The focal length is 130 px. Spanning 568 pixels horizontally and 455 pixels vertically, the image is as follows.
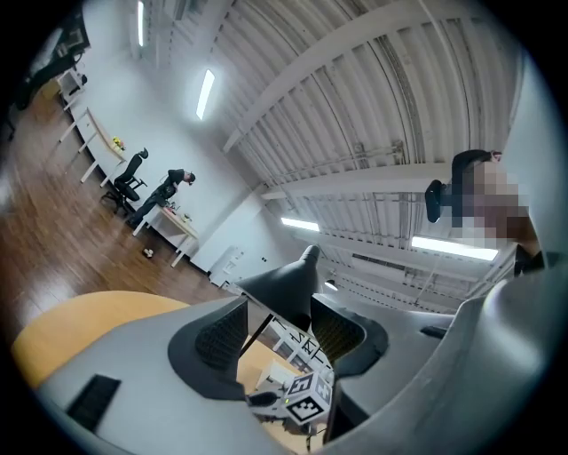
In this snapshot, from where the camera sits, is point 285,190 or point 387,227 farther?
point 285,190

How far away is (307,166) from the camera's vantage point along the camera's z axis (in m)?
2.394

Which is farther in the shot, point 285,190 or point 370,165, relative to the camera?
point 285,190

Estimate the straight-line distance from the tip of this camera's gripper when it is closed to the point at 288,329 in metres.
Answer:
2.577

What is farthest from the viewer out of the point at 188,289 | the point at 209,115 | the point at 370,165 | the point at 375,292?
the point at 375,292

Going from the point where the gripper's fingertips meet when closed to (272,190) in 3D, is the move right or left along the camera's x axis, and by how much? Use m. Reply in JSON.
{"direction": "left", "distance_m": 0.286}

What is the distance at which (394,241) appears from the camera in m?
2.253

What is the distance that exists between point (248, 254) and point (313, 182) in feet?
9.044

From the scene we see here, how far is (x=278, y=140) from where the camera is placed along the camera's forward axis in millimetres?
2299

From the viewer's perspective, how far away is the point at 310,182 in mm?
2420

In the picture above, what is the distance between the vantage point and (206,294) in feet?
7.147

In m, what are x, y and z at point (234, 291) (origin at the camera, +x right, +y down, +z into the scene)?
(-1.356, 1.866, 3.453)

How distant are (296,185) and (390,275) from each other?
10.122 feet

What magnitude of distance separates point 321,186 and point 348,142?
2.558 feet

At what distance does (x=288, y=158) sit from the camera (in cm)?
252.4

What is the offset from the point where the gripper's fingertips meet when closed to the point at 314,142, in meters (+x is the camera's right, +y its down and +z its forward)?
(0.502, -1.374, 1.800)

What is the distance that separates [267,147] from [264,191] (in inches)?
51.44

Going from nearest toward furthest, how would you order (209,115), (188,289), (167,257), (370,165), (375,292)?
(370,165) → (188,289) → (167,257) → (209,115) → (375,292)

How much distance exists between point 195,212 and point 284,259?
321.5 centimetres

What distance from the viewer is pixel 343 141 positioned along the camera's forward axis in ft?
5.299

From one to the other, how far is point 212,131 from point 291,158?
7.214ft

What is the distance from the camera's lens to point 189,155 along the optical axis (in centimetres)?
255.1

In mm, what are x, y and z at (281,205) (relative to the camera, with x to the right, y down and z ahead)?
(-28, -621, 4207)

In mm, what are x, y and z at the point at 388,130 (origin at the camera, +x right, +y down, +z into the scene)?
(1223, -1103, 1110)

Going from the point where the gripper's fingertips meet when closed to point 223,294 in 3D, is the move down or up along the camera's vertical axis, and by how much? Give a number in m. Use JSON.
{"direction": "down", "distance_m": 1.581}

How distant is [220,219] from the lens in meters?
3.271
